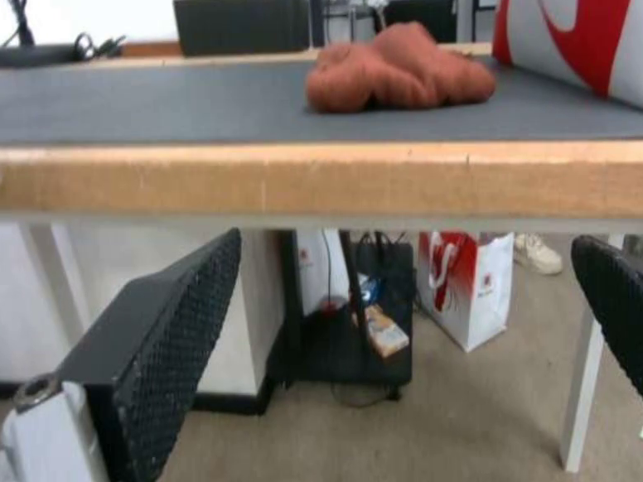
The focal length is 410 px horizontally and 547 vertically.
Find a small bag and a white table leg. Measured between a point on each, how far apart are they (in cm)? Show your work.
Small bag: at (465, 273), depth ≈ 131.2 cm
White table leg: at (592, 339), depth ≈ 89.3 cm
Offset in the image plane ≈ 20.0 cm
Depth offset = 131.2 - 89.3 = 41.9 cm
Distance = √(offset in the image plane² + depth offset²) = √(20.0² + 41.9²) = 46.4 cm
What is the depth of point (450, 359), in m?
1.325
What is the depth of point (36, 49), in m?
0.710
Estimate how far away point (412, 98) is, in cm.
27.0
